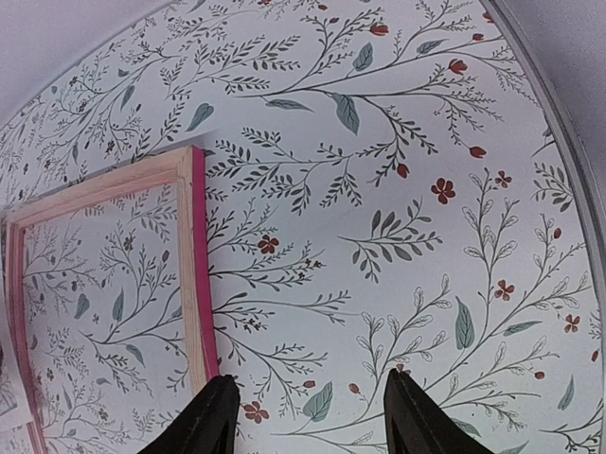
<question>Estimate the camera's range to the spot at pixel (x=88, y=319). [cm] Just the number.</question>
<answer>26.5</answer>
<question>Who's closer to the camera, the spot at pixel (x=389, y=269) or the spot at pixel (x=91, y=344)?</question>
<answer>spot at pixel (x=389, y=269)</answer>
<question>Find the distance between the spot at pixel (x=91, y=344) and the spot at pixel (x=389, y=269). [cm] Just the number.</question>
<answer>28.9</answer>
